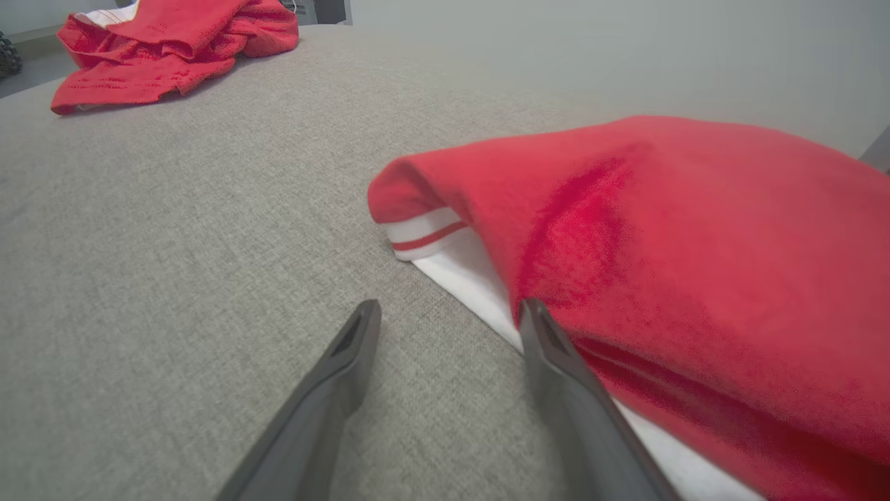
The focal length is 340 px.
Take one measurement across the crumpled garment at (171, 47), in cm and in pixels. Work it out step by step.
Physical size ≈ 17.6 cm
Edge pixels: (74, 61), (298, 30)
Size in pixels = sqrt((298 - 74)^2 + (61 - 30)^2) = 226 px
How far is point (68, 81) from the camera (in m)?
0.218
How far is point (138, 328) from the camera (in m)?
0.109
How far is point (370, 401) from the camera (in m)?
0.089
